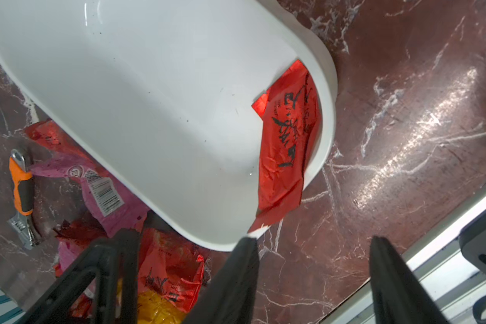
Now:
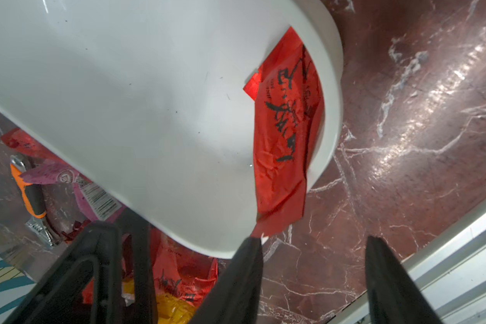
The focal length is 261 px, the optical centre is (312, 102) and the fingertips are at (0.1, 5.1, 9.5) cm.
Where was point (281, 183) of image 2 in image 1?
[281, 183]
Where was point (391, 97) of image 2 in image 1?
[373, 124]
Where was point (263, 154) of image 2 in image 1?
[268, 159]
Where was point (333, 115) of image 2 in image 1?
[328, 133]
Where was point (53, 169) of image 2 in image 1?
[63, 163]
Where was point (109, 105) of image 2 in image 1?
[129, 109]
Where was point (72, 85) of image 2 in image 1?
[100, 89]
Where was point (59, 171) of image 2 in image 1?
[70, 165]
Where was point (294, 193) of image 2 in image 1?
[293, 190]
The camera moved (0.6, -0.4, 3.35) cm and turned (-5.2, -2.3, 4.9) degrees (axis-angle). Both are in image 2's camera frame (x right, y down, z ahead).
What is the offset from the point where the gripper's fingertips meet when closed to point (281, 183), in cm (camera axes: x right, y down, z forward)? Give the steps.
Same point in image 1: (281, 183)
Lens distortion: small
Without the rotation = (281, 183) rotated by (5.2, 2.3, -4.9) degrees = (298, 159)
Disparity in y = 159 - 183 = -24 px
Pixels from centre = 159 - 102 = 57 px
Depth = (focal length * move down - pixels from centre * move ahead) / disparity = (261 * (-0.4) - 57 * 3.35) / (-24) = (-104.4 - 190.95) / (-24) = -295.35 / (-24) = 12.3 cm
Right of the camera ~ -1.4 cm
Down from the camera ~ 3.6 cm
From the fingertips = (right, down, depth) - fingertips = (-1.4, 3.6, 12.3) - (0.1, 5.1, 9.5) = (-1.5, -1.5, 2.8) cm
Would the fingertips close on that exact spot? no
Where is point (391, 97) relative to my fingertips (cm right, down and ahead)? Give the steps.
Same point in image 1: (373, 124)
Lens distortion: small
Without the rotation = (373, 124) rotated by (5.2, 2.3, -4.9) degrees = (385, 95)
Disparity in x = 385 - 391 = -6 px, too small to triangulate
Depth by eye ~ 15.4 cm
Right of the camera = (x - centre x) * depth / focal length = (391 - 312) * 15.4 / 261 = 4.7 cm
Down from the camera = (y - centre y) * depth / focal length = (97 - 102) * 15.4 / 261 = -0.3 cm
From the fingertips = (right, down, depth) - fingertips = (4.7, -0.3, 15.4) - (0.1, 5.1, 9.5) = (4.6, -5.4, 5.9) cm
Would the fingertips close on that exact spot? no
